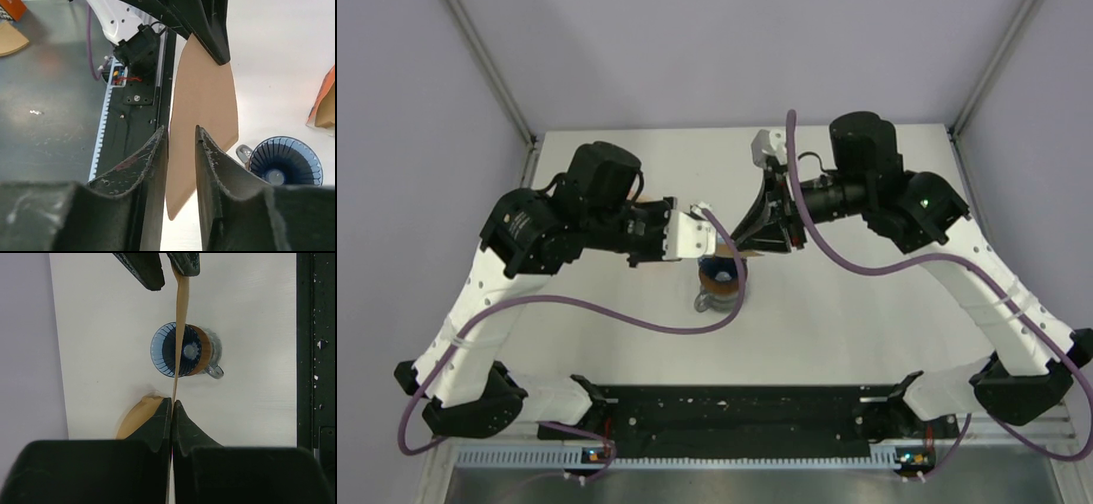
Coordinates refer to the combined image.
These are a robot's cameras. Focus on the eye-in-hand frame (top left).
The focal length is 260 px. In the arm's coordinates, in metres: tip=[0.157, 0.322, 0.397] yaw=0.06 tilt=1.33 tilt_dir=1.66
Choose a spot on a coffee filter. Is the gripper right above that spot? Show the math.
Coffee filter: pixel (205, 101)
Going straight down, the gripper lands at: (185, 142)
Offset right in the image ≈ 0.014 m
Offset up in the image ≈ 0.032 m
Image right, in the arm's axes = (cos(yaw), sin(yaw)) = (cos(0.06), sin(0.06)) = (0.998, 0.060)
Image up, in the arm's axes = (-sin(yaw), cos(yaw)) = (-0.060, 0.998)
Move = offset right × image right + offset up × image up = 0.014 × (0.998, 0.060) + 0.032 × (-0.060, 0.998) = (0.012, 0.033) m
Target = tip + move = (0.157, 0.322) + (0.012, 0.033) = (0.169, 0.355) m
Length of the move = √(0.012² + 0.033²) = 0.035 m
Lined up (within 0.02 m)? 0.035 ≥ 0.02, so no
